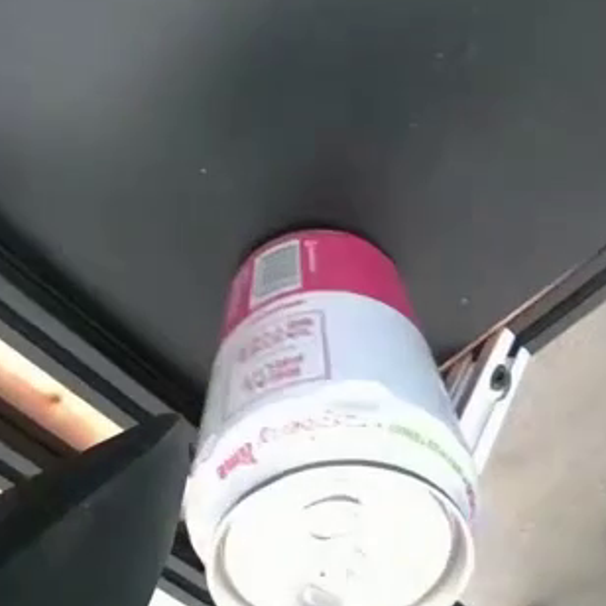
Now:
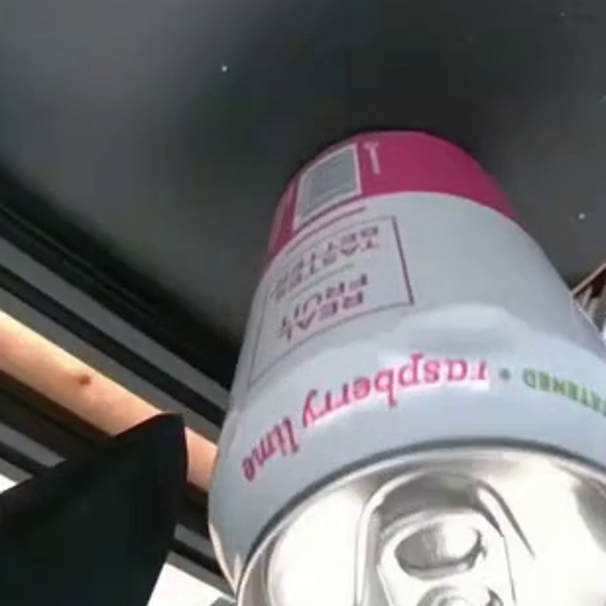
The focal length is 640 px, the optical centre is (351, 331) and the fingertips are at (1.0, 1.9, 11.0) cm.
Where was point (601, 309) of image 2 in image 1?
[475, 372]
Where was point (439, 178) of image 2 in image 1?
[357, 280]
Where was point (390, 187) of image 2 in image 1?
[322, 285]
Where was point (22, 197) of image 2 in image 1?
[24, 247]
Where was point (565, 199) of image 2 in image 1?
[450, 285]
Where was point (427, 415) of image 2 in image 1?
[332, 446]
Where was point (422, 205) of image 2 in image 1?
[342, 303]
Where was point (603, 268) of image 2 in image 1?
[480, 340]
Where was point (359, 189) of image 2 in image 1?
[300, 284]
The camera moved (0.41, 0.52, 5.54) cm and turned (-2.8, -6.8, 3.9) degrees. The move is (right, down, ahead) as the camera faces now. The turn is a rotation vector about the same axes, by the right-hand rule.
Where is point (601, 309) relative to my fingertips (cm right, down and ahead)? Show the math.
In image 1: (475, 372)
Lens distortion: small
Corrected for the turn = (475, 372) rotated by (2.8, 6.8, -3.9) degrees = (557, 330)
Shift in x = 557 - 601 = -44 px
Pixels from centre = 557 - 351 = 206 px
Depth = (focal length * move right - pixels from centre * move ahead) / shift = (640 * 0.41 - 206 * 5.54) / (-44) = (262.4 - 1141.24) / (-44) = -878.84 / (-44) = 20.0 cm
Right of the camera = (x - centre x) * depth / focal length = (601 - 351) * 20.0 / 640 = 7.8 cm
Down from the camera = (y - centre y) * depth / focal length = (309 - 331) * 20.0 / 640 = -0.7 cm
Offset = (right, down, depth) - fingertips = (7.8, -0.7, 20.0) - (1.0, 1.9, 11.0) = (6.8, -2.6, 9.0) cm
Would the fingertips close on that exact spot? no
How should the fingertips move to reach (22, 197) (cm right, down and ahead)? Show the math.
In image 1: (24, 247)
Lens distortion: small
Corrected for the turn = (24, 247) rotated by (2.8, 6.8, -3.9) degrees = (107, 239)
Shift in x = 107 - 22 = 85 px
Pixels from centre = 107 - 351 = -244 px
Depth = (focal length * move right - pixels from centre * move ahead) / shift = (640 * 0.41 - (-244) * 5.54) / 85 = (262.4 - (-1351.76)) / 85 = 1614.16 / 85 = 19.0 cm
Right of the camera = (x - centre x) * depth / focal length = (22 - 351) * 19.0 / 640 = -9.8 cm
Down from the camera = (y - centre y) * depth / focal length = (197 - 331) * 19.0 / 640 = -4.0 cm
Offset = (right, down, depth) - fingertips = (-9.8, -4.0, 19.0) - (1.0, 1.9, 11.0) = (-10.8, -5.9, 8.0) cm
Would the fingertips close on that exact spot? no
